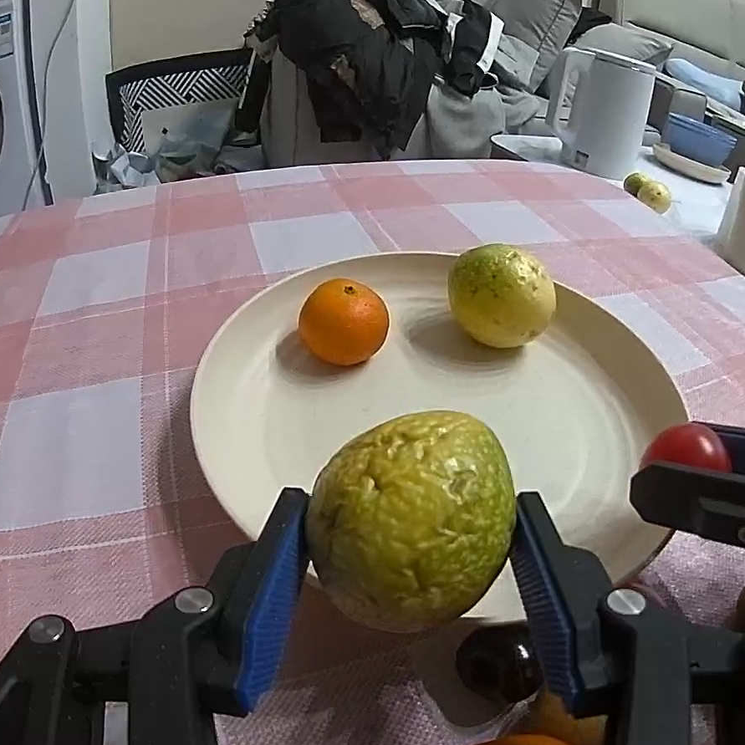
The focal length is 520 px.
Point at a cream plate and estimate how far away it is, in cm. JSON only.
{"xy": [507, 395], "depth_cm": 27.0}
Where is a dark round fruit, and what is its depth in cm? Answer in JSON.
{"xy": [498, 667], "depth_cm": 14.3}
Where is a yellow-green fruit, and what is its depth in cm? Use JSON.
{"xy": [502, 296], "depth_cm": 26.9}
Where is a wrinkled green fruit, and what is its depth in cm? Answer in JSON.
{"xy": [412, 517], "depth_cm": 10.0}
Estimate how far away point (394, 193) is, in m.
0.491
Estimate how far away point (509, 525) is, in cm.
11.1
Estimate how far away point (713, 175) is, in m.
1.089
